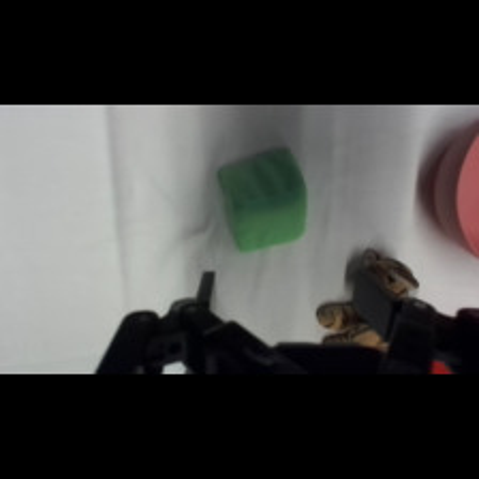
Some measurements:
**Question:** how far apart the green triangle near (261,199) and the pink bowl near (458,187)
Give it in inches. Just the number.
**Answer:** 7.2

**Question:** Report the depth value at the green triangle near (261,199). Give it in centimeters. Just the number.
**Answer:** 25.1

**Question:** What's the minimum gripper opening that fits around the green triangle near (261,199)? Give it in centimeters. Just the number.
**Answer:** 8.0

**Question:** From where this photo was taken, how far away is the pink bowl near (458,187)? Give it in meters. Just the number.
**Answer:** 0.240

